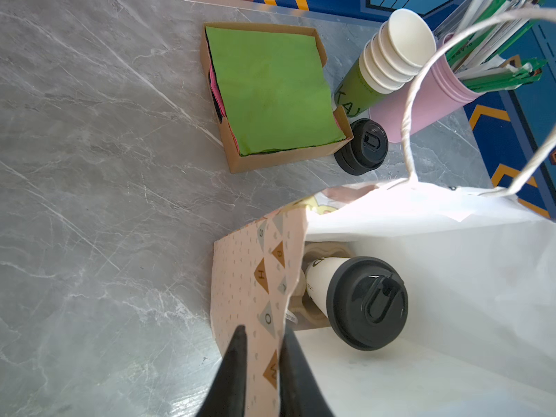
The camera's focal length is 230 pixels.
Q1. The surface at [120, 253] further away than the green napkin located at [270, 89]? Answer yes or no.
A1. No

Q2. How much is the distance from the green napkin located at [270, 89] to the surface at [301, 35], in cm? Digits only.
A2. 12.9

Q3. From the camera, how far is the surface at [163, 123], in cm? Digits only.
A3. 34.2

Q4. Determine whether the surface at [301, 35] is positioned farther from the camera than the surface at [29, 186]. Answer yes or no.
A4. Yes

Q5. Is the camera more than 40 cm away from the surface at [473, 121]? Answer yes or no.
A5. Yes

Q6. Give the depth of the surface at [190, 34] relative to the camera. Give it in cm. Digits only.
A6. 39.1

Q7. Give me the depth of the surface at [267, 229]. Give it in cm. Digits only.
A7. 13.9

